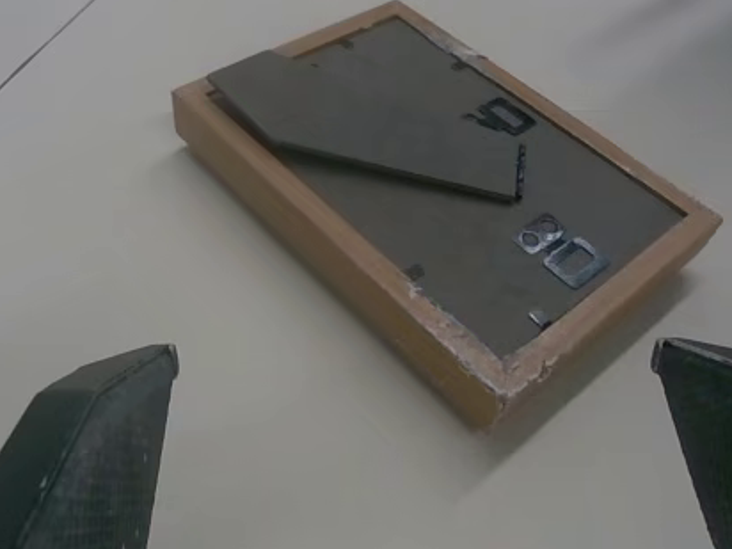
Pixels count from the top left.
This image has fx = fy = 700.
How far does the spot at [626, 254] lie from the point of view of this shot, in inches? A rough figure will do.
about 10 inches
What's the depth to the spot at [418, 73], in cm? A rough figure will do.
about 30 centimeters
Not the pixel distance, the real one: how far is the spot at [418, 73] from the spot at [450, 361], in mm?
about 142 millimeters
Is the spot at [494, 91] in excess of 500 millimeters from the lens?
no
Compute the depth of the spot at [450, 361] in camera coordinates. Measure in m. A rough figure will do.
about 0.22 meters
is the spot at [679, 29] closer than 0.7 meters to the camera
yes
